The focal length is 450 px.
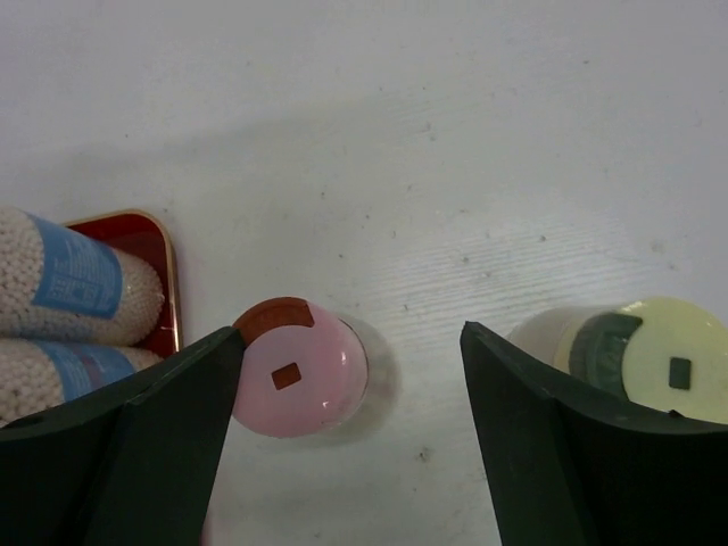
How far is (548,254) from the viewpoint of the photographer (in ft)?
0.829

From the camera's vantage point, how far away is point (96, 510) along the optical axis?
0.228ft

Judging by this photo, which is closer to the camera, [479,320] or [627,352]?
[627,352]

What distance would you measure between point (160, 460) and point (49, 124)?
1.040 ft

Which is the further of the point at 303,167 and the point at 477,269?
the point at 303,167

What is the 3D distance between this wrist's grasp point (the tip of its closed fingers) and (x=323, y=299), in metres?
0.114

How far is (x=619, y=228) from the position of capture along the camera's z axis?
0.251m

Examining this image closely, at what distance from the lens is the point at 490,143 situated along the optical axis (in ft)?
0.885

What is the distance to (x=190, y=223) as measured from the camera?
0.281 meters

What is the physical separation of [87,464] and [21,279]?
0.144 m

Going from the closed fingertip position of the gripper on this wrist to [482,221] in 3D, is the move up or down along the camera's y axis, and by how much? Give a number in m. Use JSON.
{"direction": "up", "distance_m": 0.052}

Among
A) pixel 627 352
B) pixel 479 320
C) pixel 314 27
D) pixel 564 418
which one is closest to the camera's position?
pixel 564 418

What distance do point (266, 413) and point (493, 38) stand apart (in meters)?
0.266

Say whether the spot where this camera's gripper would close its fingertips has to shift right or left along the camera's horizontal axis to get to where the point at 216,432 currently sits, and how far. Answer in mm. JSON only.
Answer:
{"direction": "left", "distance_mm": 36}

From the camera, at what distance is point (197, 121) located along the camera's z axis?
296 millimetres

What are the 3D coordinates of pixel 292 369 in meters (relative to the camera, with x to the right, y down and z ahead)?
(-0.024, 0.030, 0.147)

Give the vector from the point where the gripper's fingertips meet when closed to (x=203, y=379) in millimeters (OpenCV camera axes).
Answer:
(-36, 7, -36)

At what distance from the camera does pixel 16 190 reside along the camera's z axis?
0.301 metres

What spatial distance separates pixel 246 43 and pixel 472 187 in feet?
0.603

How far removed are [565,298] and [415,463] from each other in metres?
0.122

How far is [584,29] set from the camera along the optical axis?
0.911ft

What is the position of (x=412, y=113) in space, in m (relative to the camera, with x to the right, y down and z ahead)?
(0.029, -0.103, 0.279)

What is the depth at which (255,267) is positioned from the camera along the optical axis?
27.0cm

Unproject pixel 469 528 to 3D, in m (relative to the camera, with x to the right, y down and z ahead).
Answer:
(0.053, 0.130, 0.229)

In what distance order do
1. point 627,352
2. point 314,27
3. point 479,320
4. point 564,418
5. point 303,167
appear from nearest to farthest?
point 564,418
point 627,352
point 479,320
point 303,167
point 314,27

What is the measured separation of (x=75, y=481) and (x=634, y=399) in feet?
0.470
